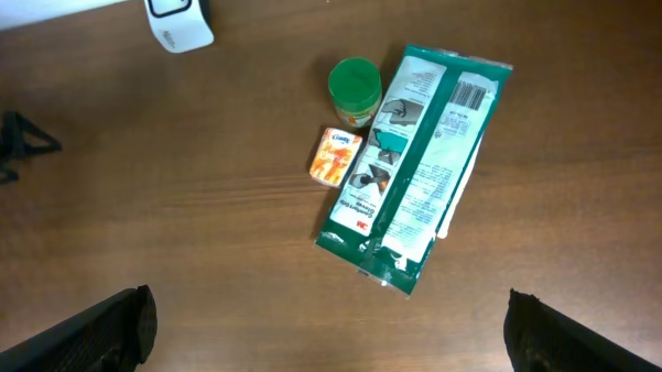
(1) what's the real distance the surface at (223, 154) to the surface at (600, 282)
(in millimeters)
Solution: approx 533 mm
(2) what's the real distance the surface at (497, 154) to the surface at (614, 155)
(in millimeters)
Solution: approx 140 mm
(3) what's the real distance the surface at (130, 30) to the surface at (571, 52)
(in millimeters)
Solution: approx 730 mm
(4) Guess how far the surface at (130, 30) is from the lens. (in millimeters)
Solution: Estimated at 647 mm.
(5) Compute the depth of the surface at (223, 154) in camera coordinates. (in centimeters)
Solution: The camera is 55.7 cm from the surface at (223, 154).
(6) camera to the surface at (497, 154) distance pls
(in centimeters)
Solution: Looks like 48.6 cm.
